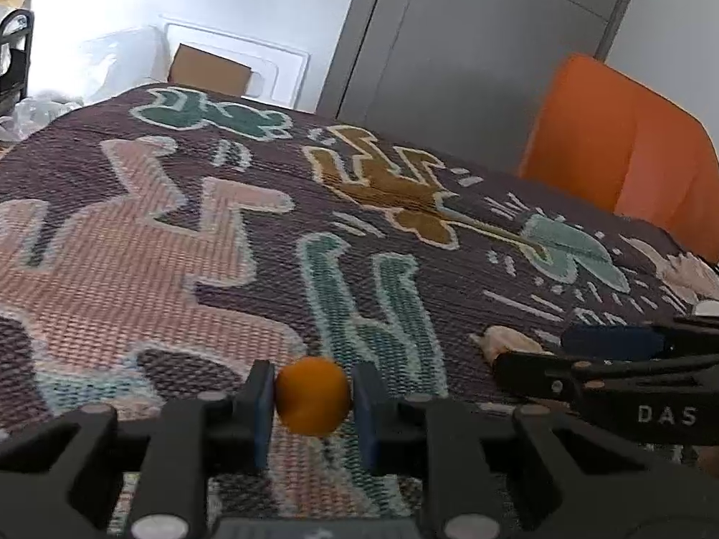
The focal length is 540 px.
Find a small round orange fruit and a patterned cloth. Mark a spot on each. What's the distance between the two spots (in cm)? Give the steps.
Small round orange fruit: pixel (313, 397), depth ≈ 12.9 cm
Patterned cloth: pixel (165, 239), depth ≈ 26.3 cm
Offset in the image plane ≈ 8.6 cm
Depth offset = 26.3 - 12.9 = 13.4 cm
Total distance = √(offset in the image plane² + depth offset²) = √(8.6² + 13.4²) = 15.9 cm
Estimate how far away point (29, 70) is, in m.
1.538
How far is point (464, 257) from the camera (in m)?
0.338
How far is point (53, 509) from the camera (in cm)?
5.9
